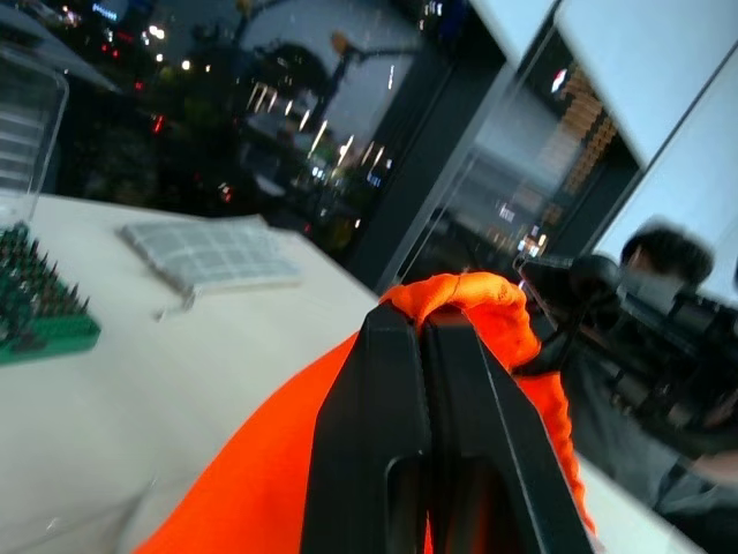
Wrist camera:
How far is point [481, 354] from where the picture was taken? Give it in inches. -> 2.8 in
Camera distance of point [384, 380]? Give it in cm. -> 6.6 cm
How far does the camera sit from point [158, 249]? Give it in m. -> 0.493 m
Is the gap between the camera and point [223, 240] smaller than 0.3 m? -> no
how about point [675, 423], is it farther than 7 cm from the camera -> yes
